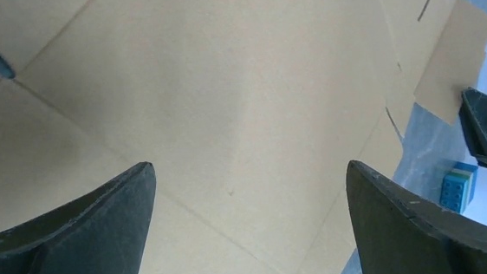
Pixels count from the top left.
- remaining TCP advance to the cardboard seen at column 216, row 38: 8.1 cm
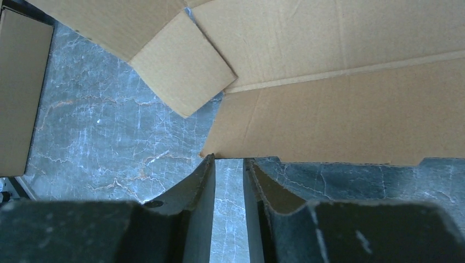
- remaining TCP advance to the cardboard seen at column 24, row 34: 26.3 cm
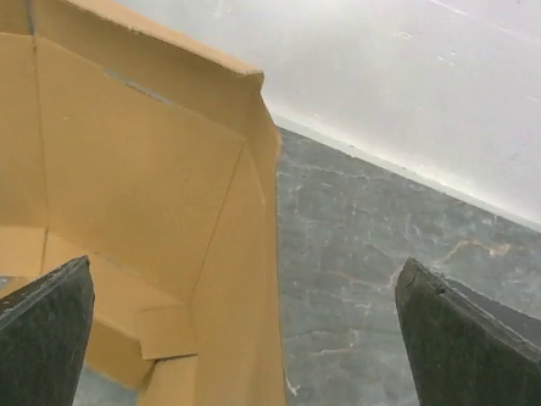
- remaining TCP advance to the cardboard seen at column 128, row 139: 23.6 cm
